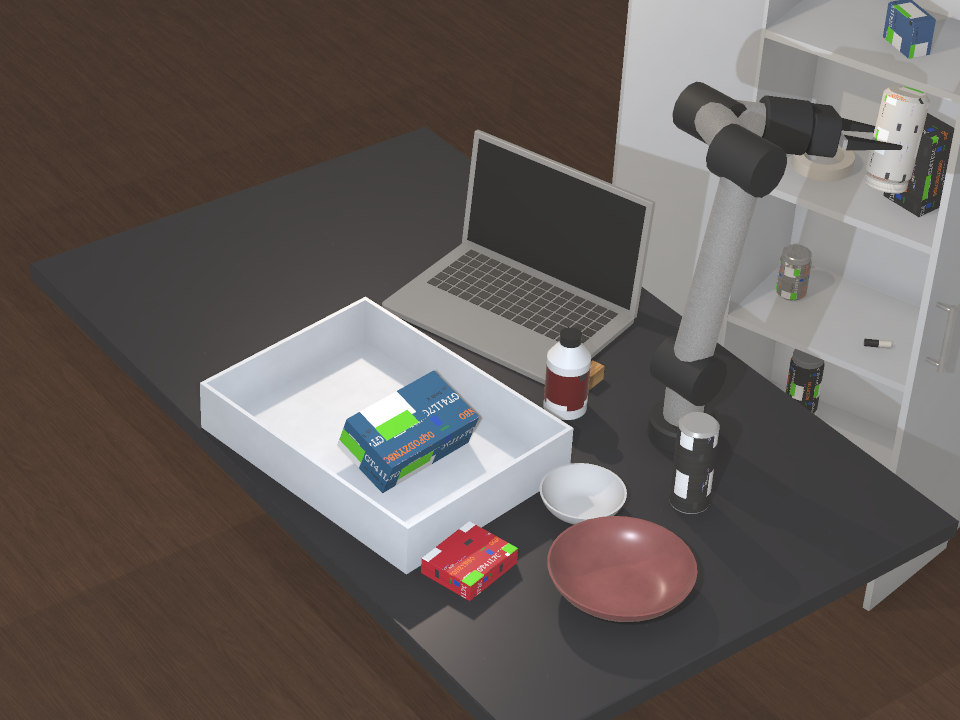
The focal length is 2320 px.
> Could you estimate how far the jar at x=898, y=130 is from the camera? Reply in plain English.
It's about 314cm away.
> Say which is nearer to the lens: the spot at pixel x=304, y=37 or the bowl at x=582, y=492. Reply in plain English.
Going with the bowl at x=582, y=492.
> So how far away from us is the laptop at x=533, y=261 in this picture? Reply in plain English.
342cm or so.
